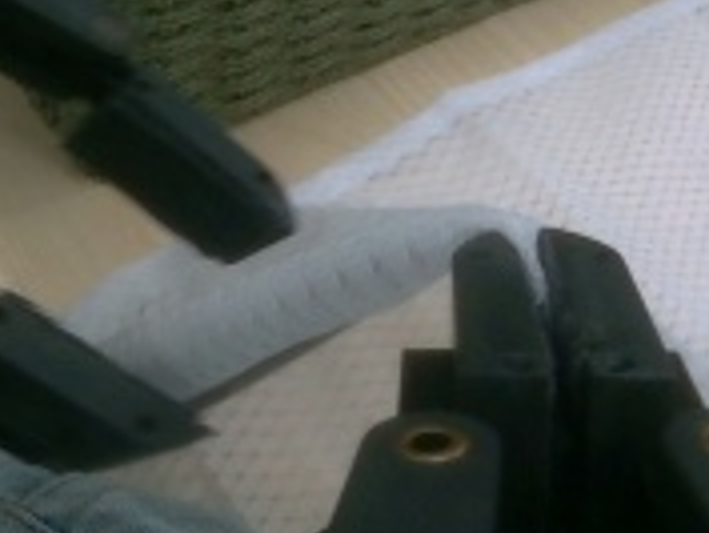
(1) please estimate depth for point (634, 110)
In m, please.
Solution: 0.343 m
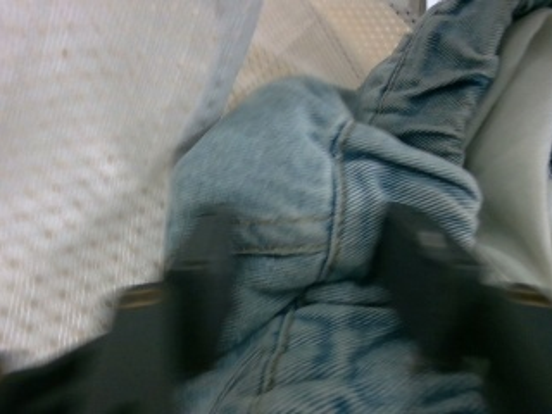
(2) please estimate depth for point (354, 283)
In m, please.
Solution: 0.089 m
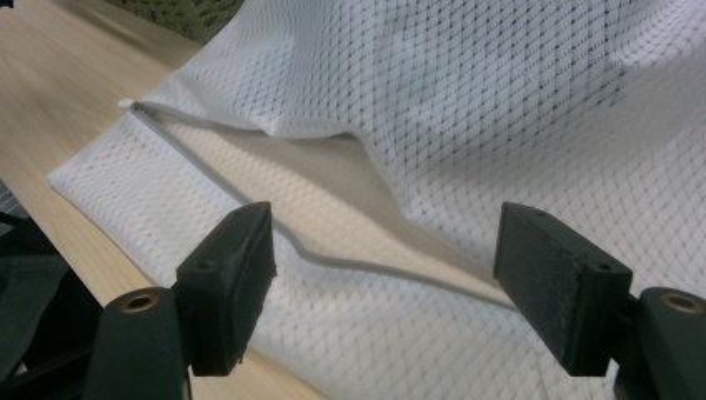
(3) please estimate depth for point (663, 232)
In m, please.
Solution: 0.169 m
